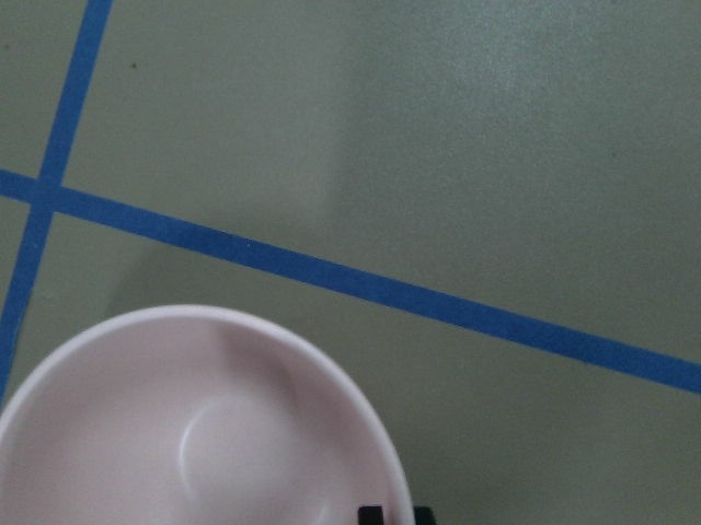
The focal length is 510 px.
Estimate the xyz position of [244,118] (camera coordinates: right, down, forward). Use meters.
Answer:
(-0.040, -0.054, 0.193)

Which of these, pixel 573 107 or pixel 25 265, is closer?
pixel 573 107

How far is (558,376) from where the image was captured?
0.181 meters

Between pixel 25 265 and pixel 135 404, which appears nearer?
pixel 135 404

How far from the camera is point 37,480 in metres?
0.154

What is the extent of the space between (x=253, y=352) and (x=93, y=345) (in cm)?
4.9

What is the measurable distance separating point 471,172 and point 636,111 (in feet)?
0.201

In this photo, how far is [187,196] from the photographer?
0.195 metres

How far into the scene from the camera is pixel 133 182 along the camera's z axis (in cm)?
19.7

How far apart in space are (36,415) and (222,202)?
3.64 inches

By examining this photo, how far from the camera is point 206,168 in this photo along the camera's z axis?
7.64 inches

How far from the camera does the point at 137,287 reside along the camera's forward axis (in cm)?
19.7

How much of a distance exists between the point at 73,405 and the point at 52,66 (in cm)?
13.4

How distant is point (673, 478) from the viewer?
17.6 centimetres

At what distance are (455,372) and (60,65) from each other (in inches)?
7.67

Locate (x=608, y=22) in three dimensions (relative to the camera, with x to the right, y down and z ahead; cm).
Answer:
(9.2, -8.5, 18.0)

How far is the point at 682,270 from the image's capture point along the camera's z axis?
0.580ft

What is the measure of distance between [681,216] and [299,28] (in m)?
0.154

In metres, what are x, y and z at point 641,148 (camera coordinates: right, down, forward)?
(0.103, -0.040, 0.178)

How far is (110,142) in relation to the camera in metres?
0.198

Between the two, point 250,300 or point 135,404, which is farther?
point 250,300
